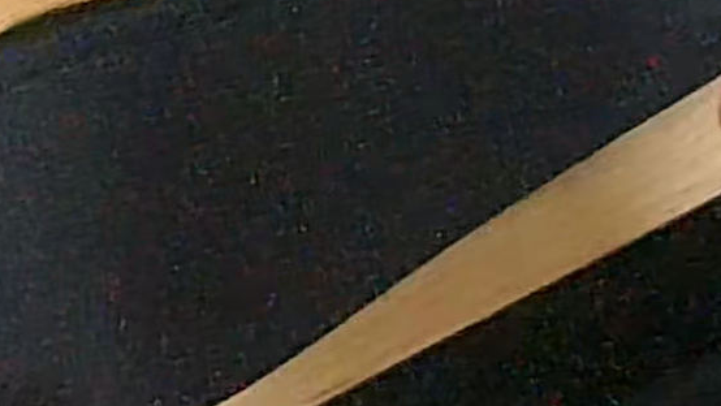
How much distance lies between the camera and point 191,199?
0.930 ft

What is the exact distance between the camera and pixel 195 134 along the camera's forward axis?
0.284m

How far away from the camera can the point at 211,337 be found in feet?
0.913

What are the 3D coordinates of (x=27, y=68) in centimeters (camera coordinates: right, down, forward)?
(-9.2, -3.7, 28.3)

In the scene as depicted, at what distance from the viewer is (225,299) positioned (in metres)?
0.279

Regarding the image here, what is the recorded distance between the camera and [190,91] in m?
0.285

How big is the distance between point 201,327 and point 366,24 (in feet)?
0.299

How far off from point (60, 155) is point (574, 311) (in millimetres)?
296

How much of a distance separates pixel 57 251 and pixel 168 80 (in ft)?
0.180

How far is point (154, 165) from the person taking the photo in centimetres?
28.4

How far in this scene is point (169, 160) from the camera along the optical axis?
0.284 meters

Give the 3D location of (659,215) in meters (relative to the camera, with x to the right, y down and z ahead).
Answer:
(0.084, 0.003, 0.299)

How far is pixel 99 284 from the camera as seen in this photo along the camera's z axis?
28.0 centimetres

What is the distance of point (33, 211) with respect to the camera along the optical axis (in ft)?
0.922

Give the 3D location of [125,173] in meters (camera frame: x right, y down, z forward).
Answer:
(-0.064, -0.008, 0.284)
